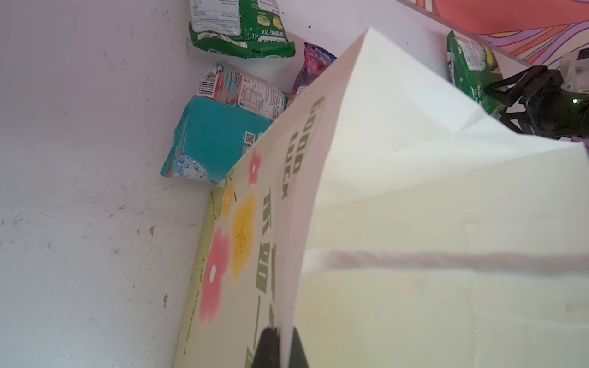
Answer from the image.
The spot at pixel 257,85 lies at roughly 13 inches from the camera.
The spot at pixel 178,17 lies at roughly 14 inches from the camera.
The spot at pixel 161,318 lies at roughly 11 inches from the camera.
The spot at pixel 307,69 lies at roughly 15 inches from the camera.
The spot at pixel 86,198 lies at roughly 11 inches from the camera.
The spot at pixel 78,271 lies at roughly 10 inches from the camera.
